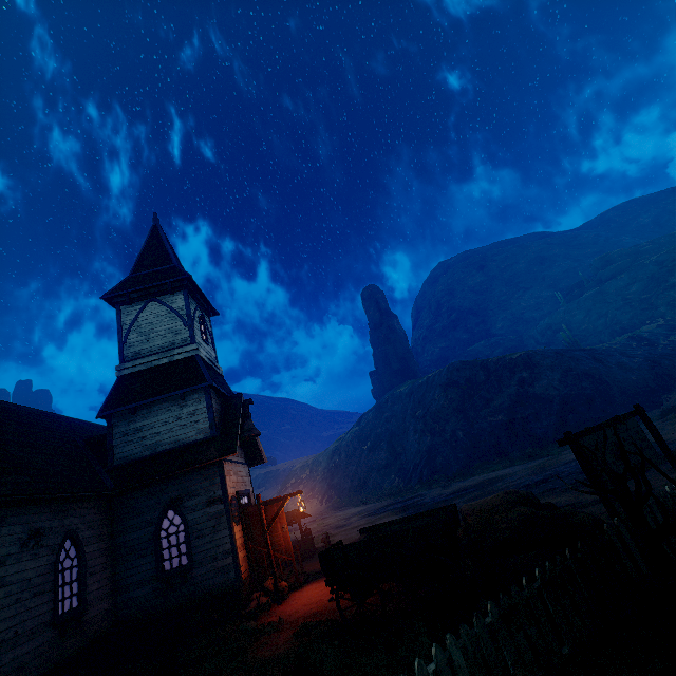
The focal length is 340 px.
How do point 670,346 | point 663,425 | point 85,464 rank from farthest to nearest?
point 670,346, point 663,425, point 85,464

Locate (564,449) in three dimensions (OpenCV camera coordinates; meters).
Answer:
(16.81, 8.27, 25.08)

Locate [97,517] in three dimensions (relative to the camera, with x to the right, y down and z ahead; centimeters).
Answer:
(-800, 596, 1125)

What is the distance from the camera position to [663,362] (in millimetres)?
32406

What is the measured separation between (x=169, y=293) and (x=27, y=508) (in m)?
9.51

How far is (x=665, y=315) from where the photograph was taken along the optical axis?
155 ft

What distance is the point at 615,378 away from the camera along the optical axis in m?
31.5

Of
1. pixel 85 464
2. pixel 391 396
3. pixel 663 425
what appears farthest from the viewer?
pixel 391 396

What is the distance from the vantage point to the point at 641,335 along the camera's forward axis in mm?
43125

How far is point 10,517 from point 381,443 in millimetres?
45568

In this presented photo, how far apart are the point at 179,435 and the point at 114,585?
493 centimetres

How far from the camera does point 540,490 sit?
14.7m

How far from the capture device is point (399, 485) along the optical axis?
38812 millimetres

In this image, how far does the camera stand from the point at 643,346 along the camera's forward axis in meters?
38.7

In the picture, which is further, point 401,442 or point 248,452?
point 401,442

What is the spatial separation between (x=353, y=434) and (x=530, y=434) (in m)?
33.1

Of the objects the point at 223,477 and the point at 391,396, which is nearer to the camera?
the point at 223,477

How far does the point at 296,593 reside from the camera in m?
11.5

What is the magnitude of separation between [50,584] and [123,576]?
274 centimetres

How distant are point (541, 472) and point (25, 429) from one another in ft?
80.1

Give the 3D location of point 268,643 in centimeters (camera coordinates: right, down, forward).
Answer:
(-167, 737, 815)

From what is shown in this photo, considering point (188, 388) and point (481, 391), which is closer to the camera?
point (188, 388)

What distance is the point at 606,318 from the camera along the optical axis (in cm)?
5597
